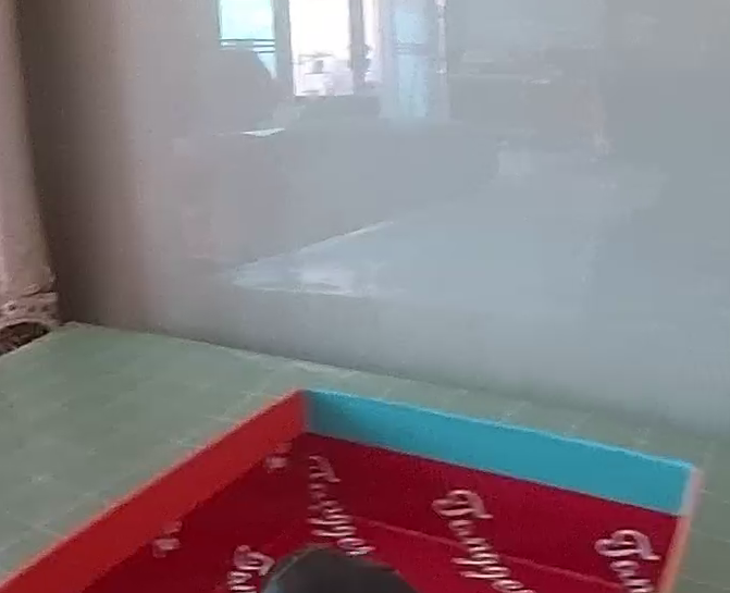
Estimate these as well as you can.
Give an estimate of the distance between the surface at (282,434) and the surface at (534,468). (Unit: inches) It's about 4.1 in.
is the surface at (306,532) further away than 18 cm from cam yes
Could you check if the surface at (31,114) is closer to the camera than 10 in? no
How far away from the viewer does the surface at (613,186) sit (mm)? 454 mm from the camera.
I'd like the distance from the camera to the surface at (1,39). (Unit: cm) Estimated at 61.2 cm.
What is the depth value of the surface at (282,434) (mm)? It's 332 mm away.
